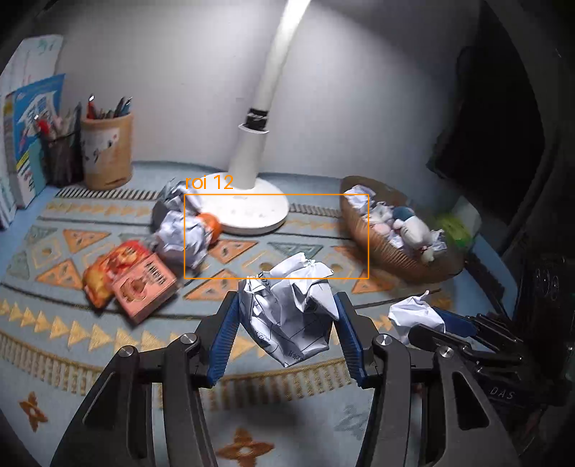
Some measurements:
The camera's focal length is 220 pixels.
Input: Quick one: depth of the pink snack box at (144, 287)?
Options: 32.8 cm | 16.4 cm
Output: 16.4 cm
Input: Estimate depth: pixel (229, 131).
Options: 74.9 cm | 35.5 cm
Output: 35.5 cm
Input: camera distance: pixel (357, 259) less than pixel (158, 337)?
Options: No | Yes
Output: No
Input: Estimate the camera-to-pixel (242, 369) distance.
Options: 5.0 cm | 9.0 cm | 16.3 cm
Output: 16.3 cm
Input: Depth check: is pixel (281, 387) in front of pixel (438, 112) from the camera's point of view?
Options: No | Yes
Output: Yes
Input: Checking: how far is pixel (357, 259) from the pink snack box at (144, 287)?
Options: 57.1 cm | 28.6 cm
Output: 28.6 cm
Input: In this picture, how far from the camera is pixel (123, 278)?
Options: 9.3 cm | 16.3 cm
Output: 16.3 cm
